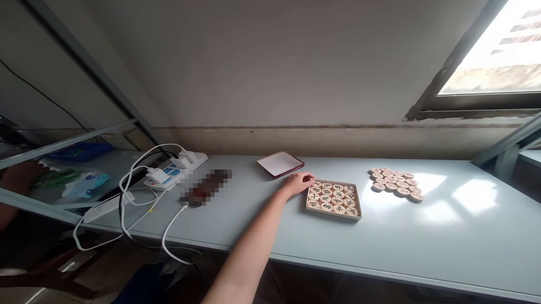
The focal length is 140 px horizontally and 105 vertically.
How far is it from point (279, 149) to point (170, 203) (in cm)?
45.3

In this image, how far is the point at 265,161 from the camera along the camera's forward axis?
515 millimetres

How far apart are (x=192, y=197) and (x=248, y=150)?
323mm

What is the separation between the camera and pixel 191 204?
42.8 cm

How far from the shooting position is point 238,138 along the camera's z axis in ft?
2.019

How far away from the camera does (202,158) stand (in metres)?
0.568

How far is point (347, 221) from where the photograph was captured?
325 mm

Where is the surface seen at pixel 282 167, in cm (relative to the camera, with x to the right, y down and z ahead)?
(4.0, 7.0, 47.4)

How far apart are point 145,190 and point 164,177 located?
0.307 ft

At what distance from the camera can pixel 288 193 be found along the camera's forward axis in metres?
0.354

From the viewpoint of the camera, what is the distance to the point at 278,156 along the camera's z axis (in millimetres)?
535

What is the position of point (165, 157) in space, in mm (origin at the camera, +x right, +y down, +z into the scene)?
(-482, 32, 641)

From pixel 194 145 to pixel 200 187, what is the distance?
33.4 centimetres

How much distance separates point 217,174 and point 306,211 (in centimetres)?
30.5

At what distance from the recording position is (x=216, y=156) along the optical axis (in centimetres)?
59.1

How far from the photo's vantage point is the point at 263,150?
63.7 cm

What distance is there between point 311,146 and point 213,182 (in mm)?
415

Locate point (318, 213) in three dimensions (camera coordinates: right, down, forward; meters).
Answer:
(0.113, 0.194, 0.339)
